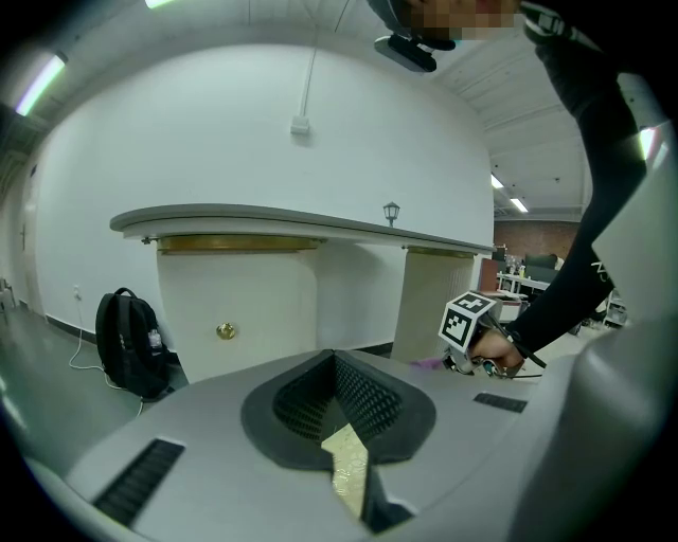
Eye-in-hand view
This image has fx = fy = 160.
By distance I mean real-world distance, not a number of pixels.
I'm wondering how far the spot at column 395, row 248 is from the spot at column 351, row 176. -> 0.474 m.
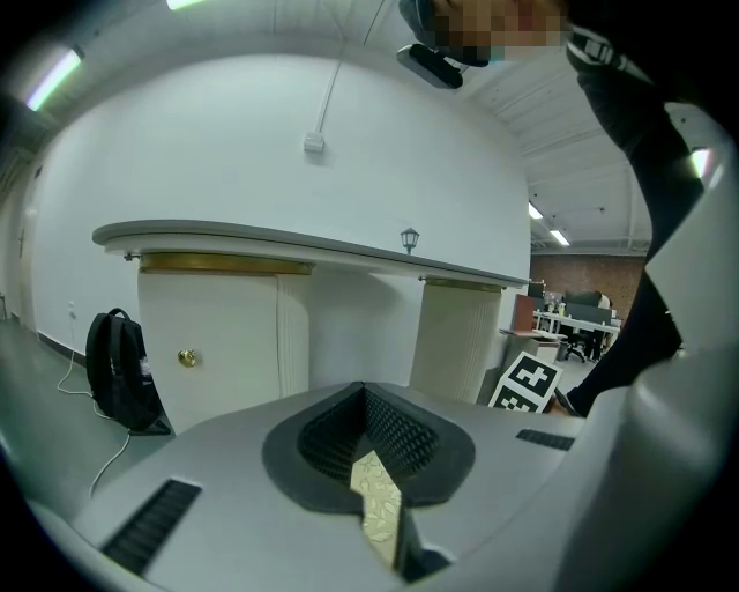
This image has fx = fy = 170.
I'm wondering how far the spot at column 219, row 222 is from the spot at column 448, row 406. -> 0.230 m.
